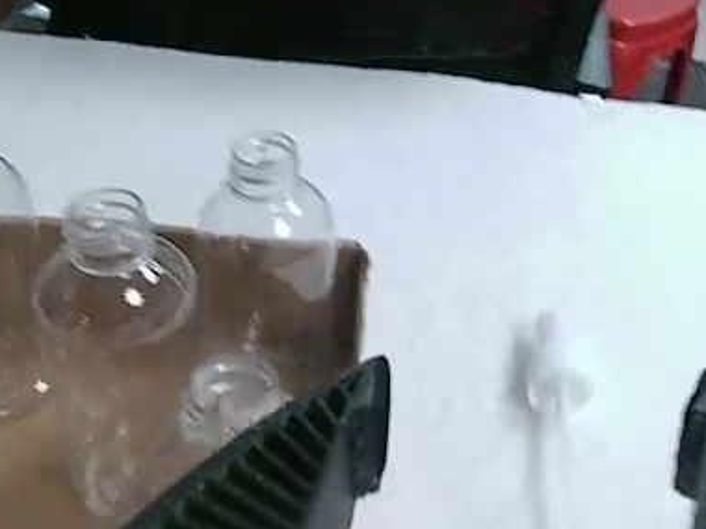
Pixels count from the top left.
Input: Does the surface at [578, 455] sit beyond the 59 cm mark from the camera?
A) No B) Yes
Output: A
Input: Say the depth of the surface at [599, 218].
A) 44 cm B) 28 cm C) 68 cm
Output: A
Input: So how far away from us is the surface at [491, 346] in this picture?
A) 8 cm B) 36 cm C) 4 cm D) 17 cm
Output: B
